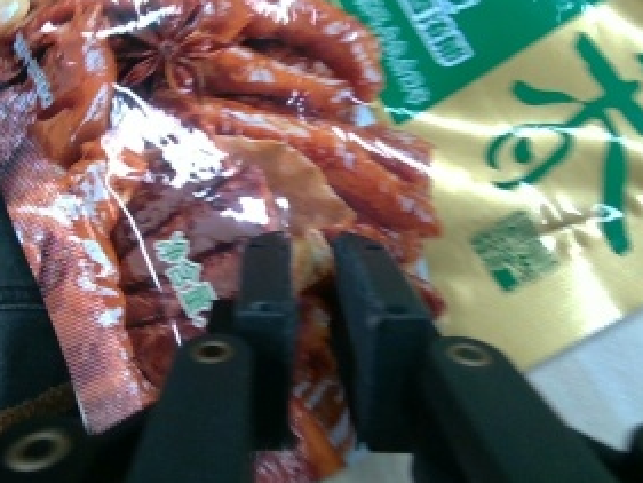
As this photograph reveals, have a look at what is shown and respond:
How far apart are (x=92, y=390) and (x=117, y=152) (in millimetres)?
56

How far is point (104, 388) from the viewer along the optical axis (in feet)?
0.334

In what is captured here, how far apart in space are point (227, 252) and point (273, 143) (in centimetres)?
2.7

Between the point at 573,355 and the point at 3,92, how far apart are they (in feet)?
0.494

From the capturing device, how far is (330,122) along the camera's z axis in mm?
116

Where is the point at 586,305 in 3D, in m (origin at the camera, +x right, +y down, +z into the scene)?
(0.055, 0.013, 0.111)

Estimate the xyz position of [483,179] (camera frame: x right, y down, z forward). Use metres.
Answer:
(0.036, -0.014, 0.116)

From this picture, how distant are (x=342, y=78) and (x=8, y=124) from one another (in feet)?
0.284

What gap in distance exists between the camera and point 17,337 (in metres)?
0.186

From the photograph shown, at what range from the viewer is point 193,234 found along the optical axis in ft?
0.368

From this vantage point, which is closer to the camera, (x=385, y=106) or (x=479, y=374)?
(x=479, y=374)

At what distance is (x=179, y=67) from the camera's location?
12.0 cm

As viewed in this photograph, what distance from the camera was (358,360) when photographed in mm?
77

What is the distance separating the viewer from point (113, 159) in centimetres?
11.6

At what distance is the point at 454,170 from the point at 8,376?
0.179 metres

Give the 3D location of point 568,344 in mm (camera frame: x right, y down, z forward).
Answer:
(51, 21, 110)

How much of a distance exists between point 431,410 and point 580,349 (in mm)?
62

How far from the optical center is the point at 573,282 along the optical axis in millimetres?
112

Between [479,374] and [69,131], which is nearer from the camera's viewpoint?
[479,374]

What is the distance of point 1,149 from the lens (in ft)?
0.393
